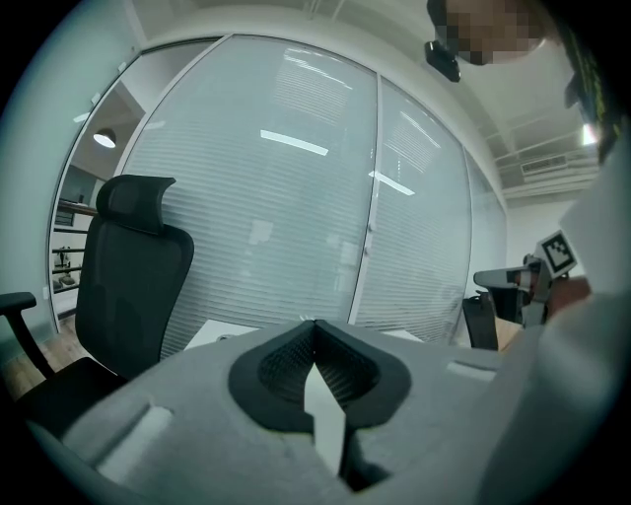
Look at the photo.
is the camera less than 1 metre away from the point at (x=221, y=274)
Answer yes or no.
=> Yes
is the camera less than 0.3 metres away from the point at (x=421, y=326)
Answer yes or no.
=> No
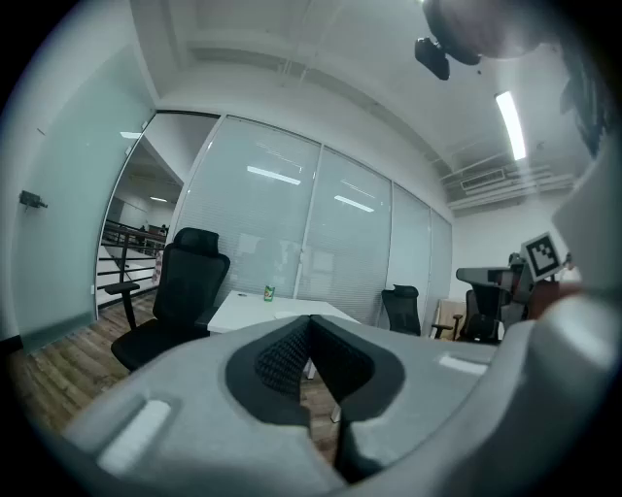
is the camera less than 3 metres away from the point at (x=229, y=122)
Answer yes or no.
=> Yes
is the camera less than 2 metres away from the point at (x=293, y=235)
Answer yes or no.
=> Yes
